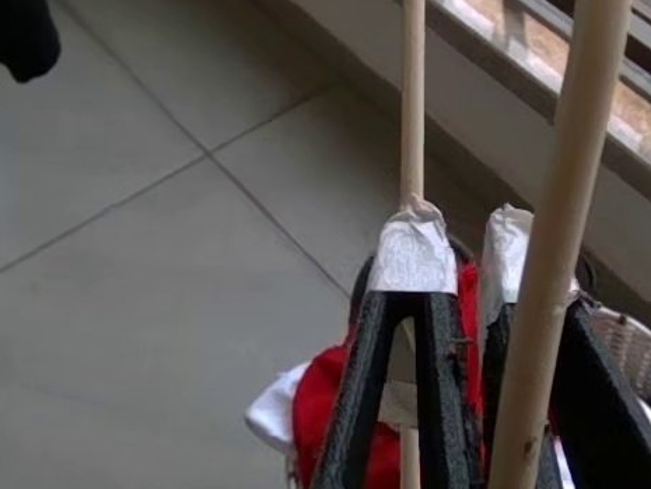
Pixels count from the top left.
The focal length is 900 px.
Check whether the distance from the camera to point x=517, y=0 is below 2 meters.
Yep.
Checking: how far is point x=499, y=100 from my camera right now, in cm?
108.3 centimeters.
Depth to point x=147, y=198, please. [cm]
126.9 centimeters.
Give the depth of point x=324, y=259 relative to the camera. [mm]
1197 millimeters.
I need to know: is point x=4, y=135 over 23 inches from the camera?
Yep.
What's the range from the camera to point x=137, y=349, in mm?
1127 millimeters.
